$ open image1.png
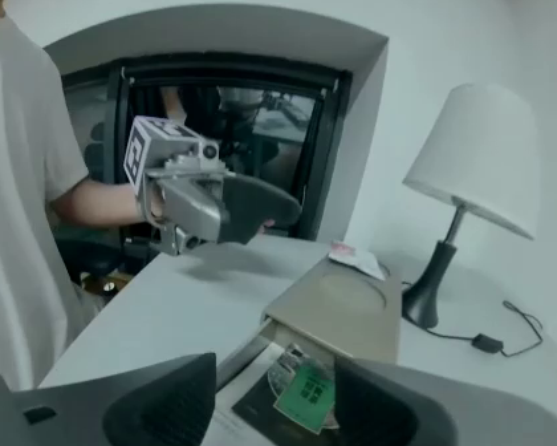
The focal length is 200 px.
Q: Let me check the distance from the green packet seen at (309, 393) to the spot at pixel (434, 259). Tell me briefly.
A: Somewhere around 11.3 inches.
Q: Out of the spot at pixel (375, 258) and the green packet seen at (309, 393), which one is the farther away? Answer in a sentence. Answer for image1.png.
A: The spot at pixel (375, 258) is the more distant one.
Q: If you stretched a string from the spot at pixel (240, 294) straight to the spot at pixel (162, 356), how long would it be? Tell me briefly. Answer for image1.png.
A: Around 5.6 inches, point to point.
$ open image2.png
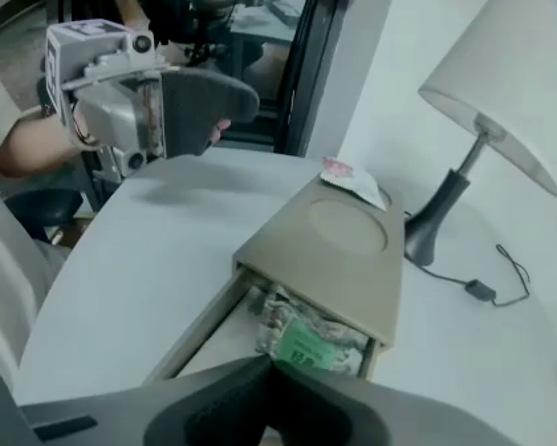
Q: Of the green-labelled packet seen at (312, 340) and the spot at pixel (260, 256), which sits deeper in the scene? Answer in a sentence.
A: It would be the spot at pixel (260, 256).
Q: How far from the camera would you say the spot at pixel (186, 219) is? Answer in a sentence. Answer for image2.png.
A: The spot at pixel (186, 219) sits about 9.6 inches away.
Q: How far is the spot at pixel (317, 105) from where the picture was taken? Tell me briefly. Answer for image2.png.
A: Maybe 26.2 inches.
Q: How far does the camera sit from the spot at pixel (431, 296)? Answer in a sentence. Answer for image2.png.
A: I'd estimate 8.9 inches.
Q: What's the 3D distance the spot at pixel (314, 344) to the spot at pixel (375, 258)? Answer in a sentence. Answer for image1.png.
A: I get 9.0 inches.
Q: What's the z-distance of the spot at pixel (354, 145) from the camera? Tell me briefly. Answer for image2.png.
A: Depth: 19.2 inches.
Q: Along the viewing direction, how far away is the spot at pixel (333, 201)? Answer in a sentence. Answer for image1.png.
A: The spot at pixel (333, 201) sits about 28.8 inches away.
